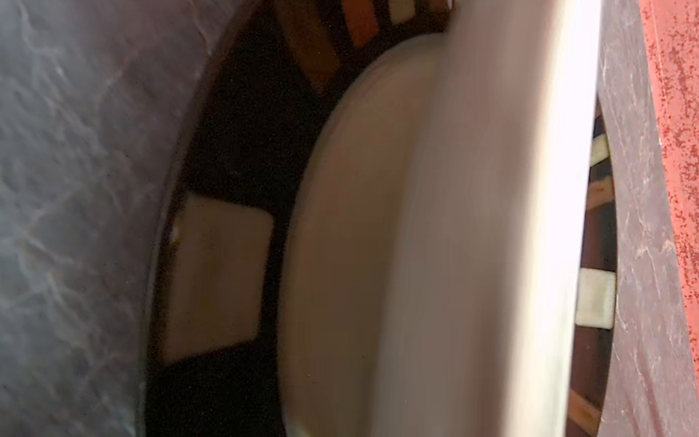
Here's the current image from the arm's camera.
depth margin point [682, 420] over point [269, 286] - 33.1 centimeters
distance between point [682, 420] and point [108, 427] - 52.0 centimeters
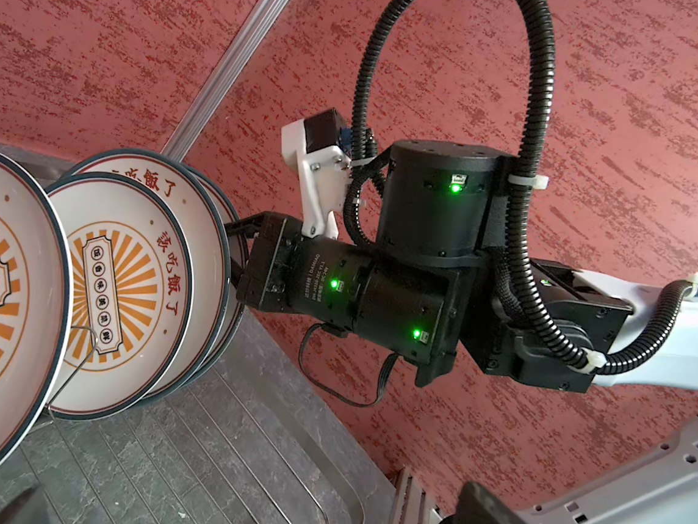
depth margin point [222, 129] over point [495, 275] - 56.1 centimeters
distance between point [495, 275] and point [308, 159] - 14.4 centimeters
